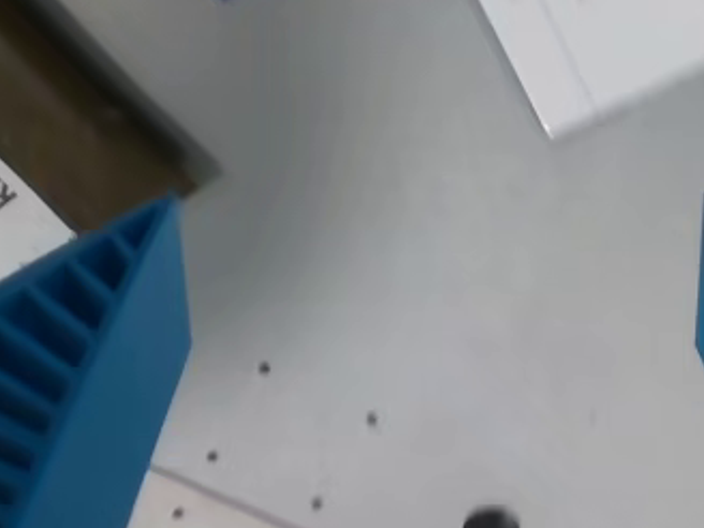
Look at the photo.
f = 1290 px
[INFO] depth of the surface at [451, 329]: 37.7 cm
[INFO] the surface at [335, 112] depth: 34.8 cm
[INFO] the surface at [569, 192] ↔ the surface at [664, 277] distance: 3.9 cm
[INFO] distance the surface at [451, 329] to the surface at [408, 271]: 2.3 cm
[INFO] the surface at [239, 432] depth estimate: 39.9 cm
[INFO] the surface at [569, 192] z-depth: 35.4 cm
